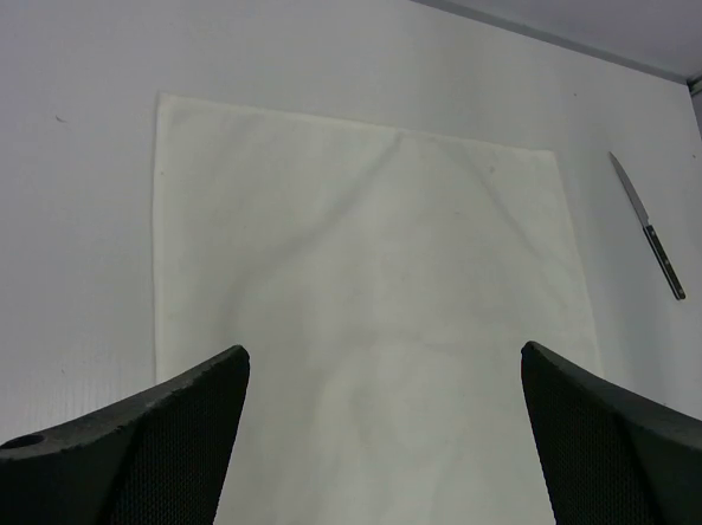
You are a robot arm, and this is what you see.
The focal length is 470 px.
Moving straight along its axis, the tool tip reaches the level of the cloth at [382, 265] after 237 mm.
